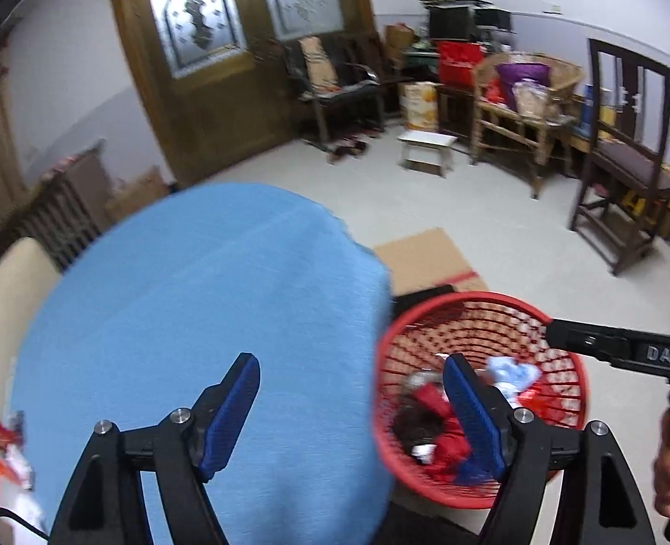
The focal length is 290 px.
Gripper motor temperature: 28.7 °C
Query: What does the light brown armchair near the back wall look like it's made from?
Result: Wicker or cane
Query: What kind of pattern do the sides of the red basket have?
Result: A lattice of small holes
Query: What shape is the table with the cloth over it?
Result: The table has a rounded, curved outline.
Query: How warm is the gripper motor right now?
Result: 28.7 °C
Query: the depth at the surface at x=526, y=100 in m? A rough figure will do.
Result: 1.04 meters
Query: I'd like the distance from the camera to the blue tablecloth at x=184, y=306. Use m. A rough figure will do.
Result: 0.33 meters
